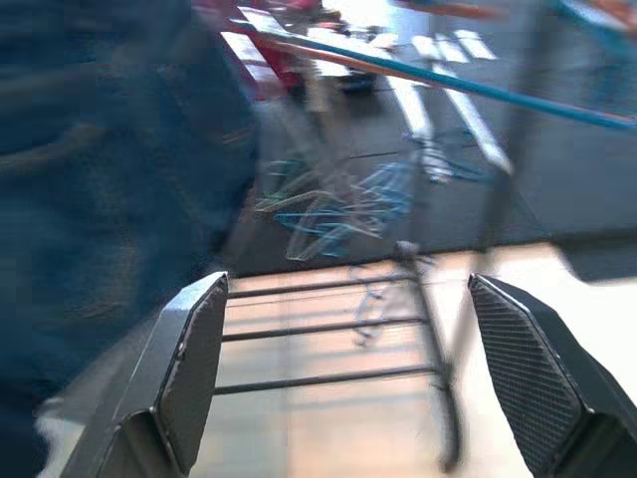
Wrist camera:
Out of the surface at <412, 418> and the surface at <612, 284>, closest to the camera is the surface at <412, 418>.
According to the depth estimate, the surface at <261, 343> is 0.87 m from the camera.
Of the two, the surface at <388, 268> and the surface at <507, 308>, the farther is the surface at <388, 268>.
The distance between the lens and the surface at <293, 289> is 0.95 m.
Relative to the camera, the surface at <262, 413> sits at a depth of 0.78 m.
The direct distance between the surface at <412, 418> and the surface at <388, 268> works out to 0.34 m.
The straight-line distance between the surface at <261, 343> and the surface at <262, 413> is 0.15 m.
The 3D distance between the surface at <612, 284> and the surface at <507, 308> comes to 0.98 m.
